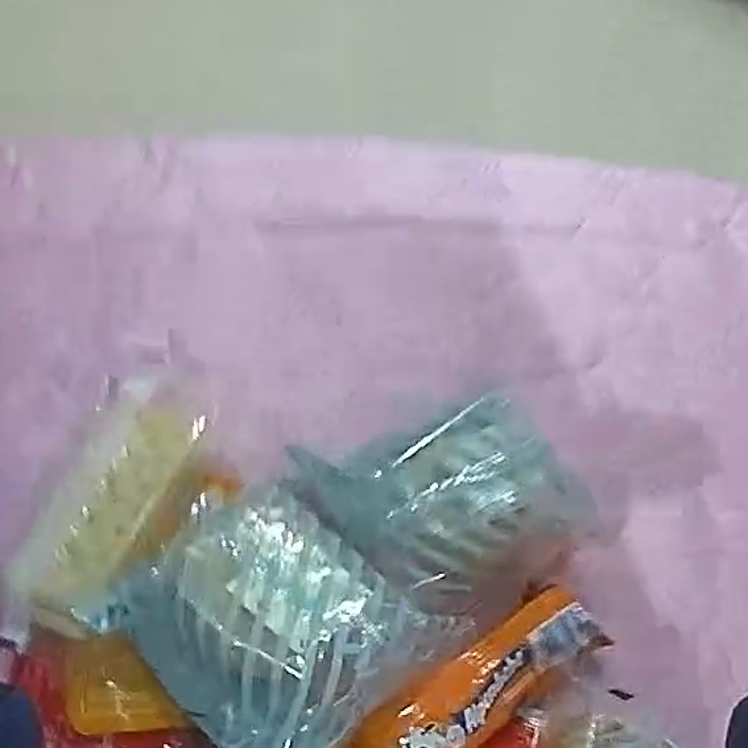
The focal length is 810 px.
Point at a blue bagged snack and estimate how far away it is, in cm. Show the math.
Position in the image: (434, 540)
Endpoints: (427, 427), (478, 607)
Span in the image = √((478 − 427)² + (607 − 427)²) = 187 px
Actual span ≈ 5.9 cm
Depth = focal length × actual span / span in the image = 810 × 5.9 / 187 = 25.6 cm
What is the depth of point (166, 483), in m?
0.236
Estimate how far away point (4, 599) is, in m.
0.213
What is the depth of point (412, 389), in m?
0.263
